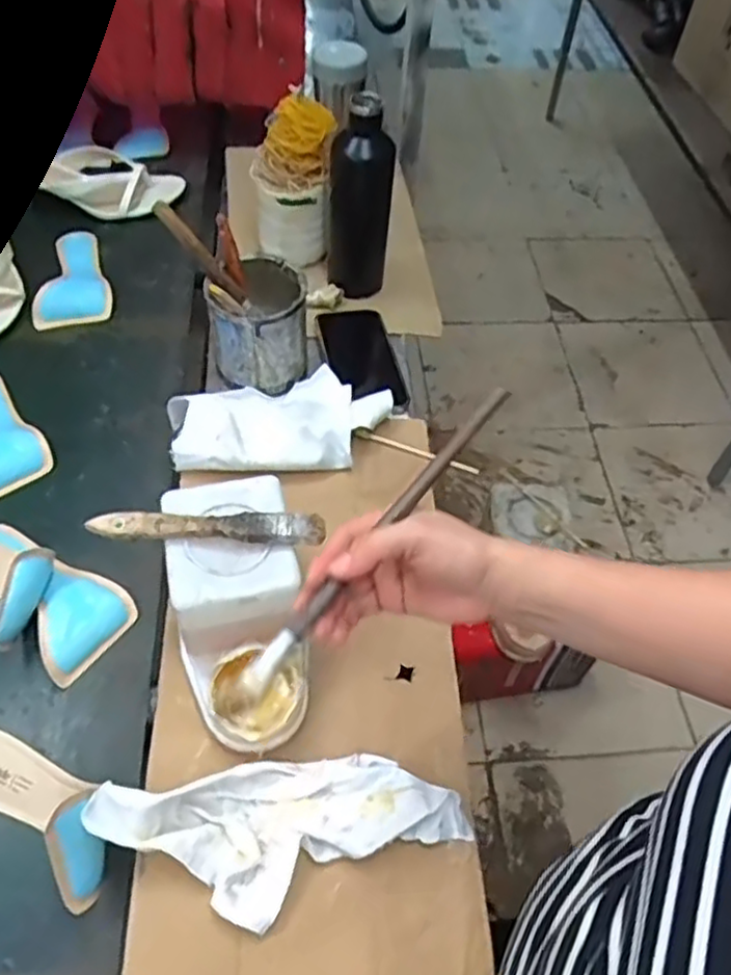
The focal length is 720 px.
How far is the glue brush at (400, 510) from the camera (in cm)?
45.1
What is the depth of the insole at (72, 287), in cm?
91.9
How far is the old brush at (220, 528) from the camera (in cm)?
54.9
